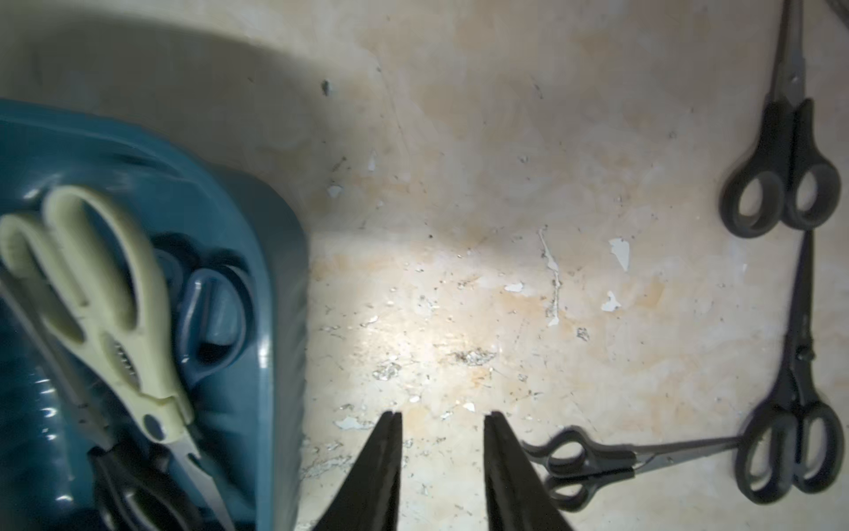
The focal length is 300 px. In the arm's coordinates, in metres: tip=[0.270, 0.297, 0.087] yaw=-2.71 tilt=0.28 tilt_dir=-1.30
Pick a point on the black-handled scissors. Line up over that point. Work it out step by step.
Black-handled scissors: pixel (602, 465)
Going straight down, the gripper lands at: (426, 328)
Gap right in the image ≈ 0.113 m
Gap up in the image ≈ -0.089 m
Image right, in the arm's axes = (cos(yaw), sin(yaw)) = (cos(-2.71), sin(-2.71)) = (-0.908, -0.418)
Image up, in the arm's axes = (-sin(yaw), cos(yaw)) = (0.418, -0.908)
Move = gap right * image right + gap up * image up = 0.113 * (-0.908, -0.418) + (-0.089) * (0.418, -0.908) = (-0.140, 0.034) m
Target = tip + move = (0.270, 0.297) + (-0.140, 0.034) = (0.130, 0.331) m
Distance to move = sqrt((-0.140)^2 + 0.034^2) = 0.144 m
Lined up already (within 0.02 m)? 0.144 >= 0.02, so no
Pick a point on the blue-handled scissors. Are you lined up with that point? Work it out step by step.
Blue-handled scissors: pixel (208, 292)
Going straight down, the gripper lands at: (426, 328)
Gap right in the image ≈ -0.110 m
Gap up in the image ≈ 0.025 m
Image right, in the arm's axes = (cos(yaw), sin(yaw)) = (cos(-2.71), sin(-2.71)) = (-0.908, -0.418)
Image up, in the arm's axes = (-sin(yaw), cos(yaw)) = (0.418, -0.908)
Move = gap right * image right + gap up * image up = -0.110 * (-0.908, -0.418) + 0.025 * (0.418, -0.908) = (0.110, 0.023) m
Target = tip + move = (0.270, 0.297) + (0.110, 0.023) = (0.380, 0.320) m
Distance to move = sqrt(0.110^2 + 0.023^2) = 0.112 m
Lined up (within 0.02 m)? 0.112 >= 0.02, so no
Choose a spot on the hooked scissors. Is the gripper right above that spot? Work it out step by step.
Hooked scissors: pixel (107, 321)
Going straight down, the gripper lands at: (426, 328)
Gap right in the image ≈ -0.143 m
Gap up in the image ≈ 0.017 m
Image right, in the arm's axes = (cos(yaw), sin(yaw)) = (cos(-2.71), sin(-2.71)) = (-0.908, -0.418)
Image up, in the arm's axes = (-sin(yaw), cos(yaw)) = (0.418, -0.908)
Move = gap right * image right + gap up * image up = -0.143 * (-0.908, -0.418) + 0.017 * (0.418, -0.908) = (0.137, 0.044) m
Target = tip + move = (0.270, 0.297) + (0.137, 0.044) = (0.407, 0.341) m
Distance to move = sqrt(0.137^2 + 0.044^2) = 0.144 m
Lined up (within 0.02 m)? 0.144 >= 0.02, so no
